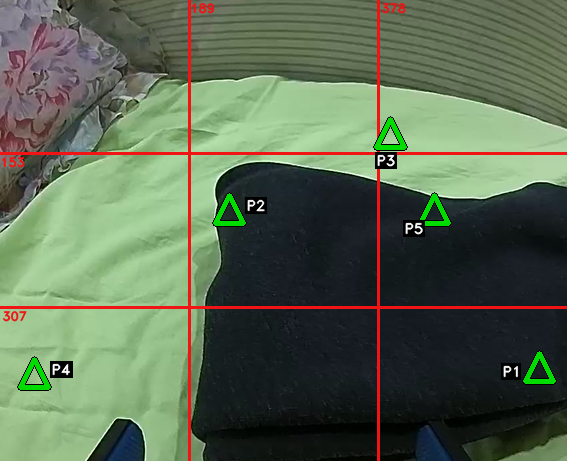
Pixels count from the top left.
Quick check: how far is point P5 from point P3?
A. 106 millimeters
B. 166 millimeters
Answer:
B.
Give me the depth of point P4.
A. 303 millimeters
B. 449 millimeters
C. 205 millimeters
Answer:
C.
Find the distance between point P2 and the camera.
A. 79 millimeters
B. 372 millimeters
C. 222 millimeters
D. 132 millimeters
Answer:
C.
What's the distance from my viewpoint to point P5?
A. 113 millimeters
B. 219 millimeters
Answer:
B.
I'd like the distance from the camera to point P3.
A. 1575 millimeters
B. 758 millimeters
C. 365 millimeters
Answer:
C.
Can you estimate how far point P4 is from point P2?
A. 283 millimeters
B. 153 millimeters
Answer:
B.
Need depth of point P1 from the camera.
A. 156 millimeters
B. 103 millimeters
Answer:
A.
